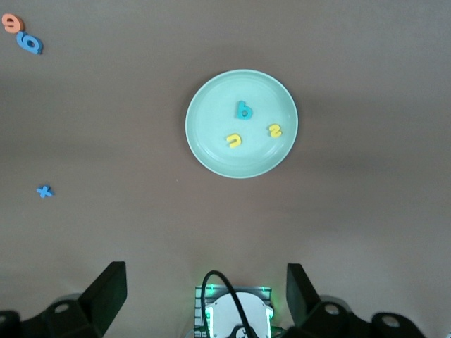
Depth reading at the green plate? Report lengths in centimeters. Reply in plain English. 51.7 centimeters, roughly.
Let's figure out how wide the green plate is. Report lengths in centimeters. Reply in plain English. It's about 19.8 centimeters across.
